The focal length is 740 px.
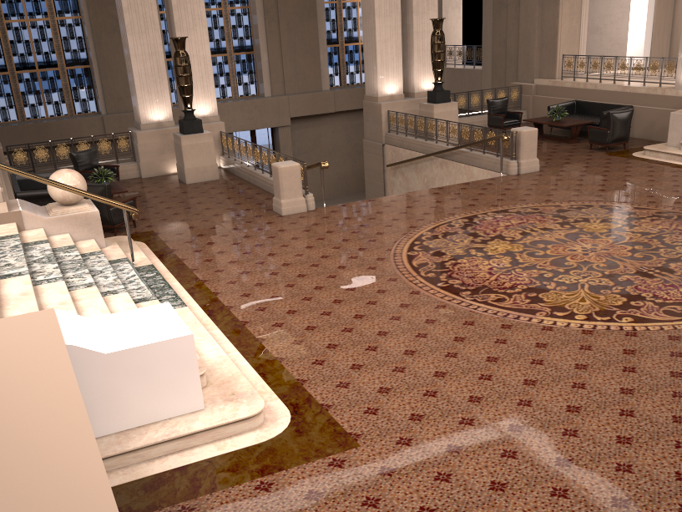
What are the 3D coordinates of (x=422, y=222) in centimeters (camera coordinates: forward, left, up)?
(1136, -125, 50)

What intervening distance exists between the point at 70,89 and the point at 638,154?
52.2 feet

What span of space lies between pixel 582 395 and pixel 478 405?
34.3 inches

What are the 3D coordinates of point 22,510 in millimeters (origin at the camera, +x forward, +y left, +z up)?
(3365, 1495, -1194)

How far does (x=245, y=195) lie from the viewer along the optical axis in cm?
1388

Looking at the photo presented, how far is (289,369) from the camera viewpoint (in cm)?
680

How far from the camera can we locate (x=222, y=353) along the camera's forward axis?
687 cm

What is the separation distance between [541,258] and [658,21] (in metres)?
15.3

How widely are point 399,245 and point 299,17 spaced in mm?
15644

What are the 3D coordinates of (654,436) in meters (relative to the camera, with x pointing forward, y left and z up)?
(5.36, -2.33, -1.34)

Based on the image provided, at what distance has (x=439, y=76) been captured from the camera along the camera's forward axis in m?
17.5

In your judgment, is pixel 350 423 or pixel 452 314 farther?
pixel 452 314

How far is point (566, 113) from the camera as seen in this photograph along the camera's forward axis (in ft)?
56.5

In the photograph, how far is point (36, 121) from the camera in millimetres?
21559

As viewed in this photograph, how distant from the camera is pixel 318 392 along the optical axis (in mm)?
6336

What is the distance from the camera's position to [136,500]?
4.98m

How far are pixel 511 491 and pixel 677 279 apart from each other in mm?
4697

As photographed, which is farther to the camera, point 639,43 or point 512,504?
point 639,43

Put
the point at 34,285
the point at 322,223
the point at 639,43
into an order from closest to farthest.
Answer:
the point at 34,285
the point at 322,223
the point at 639,43

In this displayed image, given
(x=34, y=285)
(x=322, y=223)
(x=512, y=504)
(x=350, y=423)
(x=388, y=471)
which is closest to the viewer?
(x=512, y=504)

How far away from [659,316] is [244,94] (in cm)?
1911

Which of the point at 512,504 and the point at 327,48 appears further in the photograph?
the point at 327,48

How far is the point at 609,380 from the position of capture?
622cm
